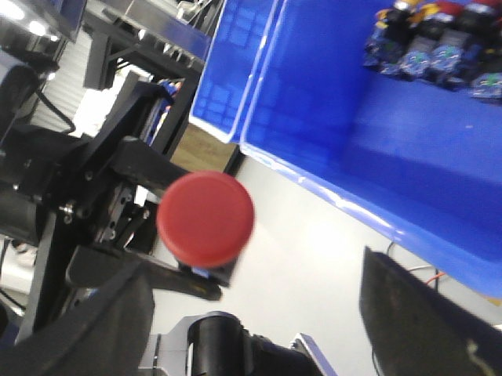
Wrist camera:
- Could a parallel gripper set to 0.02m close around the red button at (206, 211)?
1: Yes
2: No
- 2
